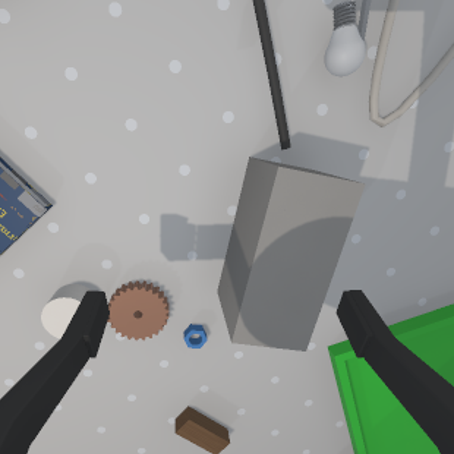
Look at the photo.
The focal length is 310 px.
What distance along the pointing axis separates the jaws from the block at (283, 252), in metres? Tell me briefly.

Looks like 0.030 m.

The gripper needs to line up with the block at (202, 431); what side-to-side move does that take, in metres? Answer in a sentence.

My estimate is 0.008 m to the left.

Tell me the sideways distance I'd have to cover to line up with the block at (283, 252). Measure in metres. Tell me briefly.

0.033 m to the right, approximately.

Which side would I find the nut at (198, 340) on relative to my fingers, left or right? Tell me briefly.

The nut at (198, 340)? left.

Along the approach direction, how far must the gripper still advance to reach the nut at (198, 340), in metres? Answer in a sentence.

It's 0.054 m.

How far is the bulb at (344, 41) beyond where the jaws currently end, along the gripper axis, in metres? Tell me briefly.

About 0.102 m along the axis.

